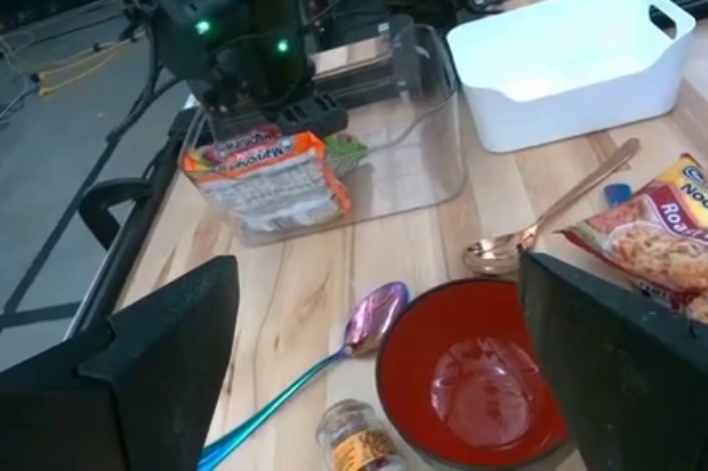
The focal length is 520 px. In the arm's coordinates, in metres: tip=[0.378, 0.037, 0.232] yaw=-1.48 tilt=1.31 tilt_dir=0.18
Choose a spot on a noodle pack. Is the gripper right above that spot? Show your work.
Noodle pack: pixel (266, 171)
Going straight down, the gripper lands: below the image
Offset right in the image ≈ -0.127 m
Offset up in the image ≈ 0.300 m
Image right, in the arm's axes = (cos(yaw), sin(yaw)) = (cos(-1.48), sin(-1.48)) = (0.091, -0.996)
Image up, in the arm's axes = (-sin(yaw), cos(yaw)) = (0.996, 0.091)
Move = offset right × image right + offset up × image up = -0.127 × (0.091, -0.996) + 0.300 × (0.996, 0.091) = (0.287, 0.154) m
Goal = tip + move = (0.378, 0.037) + (0.287, 0.154) = (0.665, 0.191) m
Length of the move = √(0.287² + 0.154²) = 0.326 m
Lined up (within 0.02 m)? 0.326 ≥ 0.02, so no
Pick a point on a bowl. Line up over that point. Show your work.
Bowl: pixel (475, 385)
Going straight down, the gripper lands: below the image
Offset right in the image ≈ 0.003 m
Offset up in the image ≈ 0.102 m
Image right, in the arm's axes = (cos(yaw), sin(yaw)) = (cos(-1.48), sin(-1.48)) = (0.091, -0.996)
Image up, in the arm's axes = (-sin(yaw), cos(yaw)) = (0.996, 0.091)
Move = offset right × image right + offset up × image up = 0.003 × (0.091, -0.996) + 0.102 × (0.996, 0.091) = (0.102, 0.006) m
Goal = tip + move = (0.378, 0.037) + (0.102, 0.006) = (0.480, 0.043) m
Length of the move = √(0.102² + 0.006²) = 0.102 m
Lined up before the move (within 0.02 m)? 0.102 ≥ 0.02, so no
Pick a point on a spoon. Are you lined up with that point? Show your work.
Spoon: pixel (330, 360)
Going straight down, the gripper lands: below the image
Offset right in the image ≈ -0.098 m
Offset up in the image ≈ 0.161 m
Image right, in the arm's axes = (cos(yaw), sin(yaw)) = (cos(-1.48), sin(-1.48)) = (0.091, -0.996)
Image up, in the arm's axes = (-sin(yaw), cos(yaw)) = (0.996, 0.091)
Move = offset right × image right + offset up × image up = -0.098 × (0.091, -0.996) + 0.161 × (0.996, 0.091) = (0.151, 0.112) m
Goal = tip + move = (0.378, 0.037) + (0.151, 0.112) = (0.529, 0.149) m
Length of the move = √(0.151² + 0.112²) = 0.188 m
Lined up (within 0.02 m)? 0.188 ≥ 0.02, so no
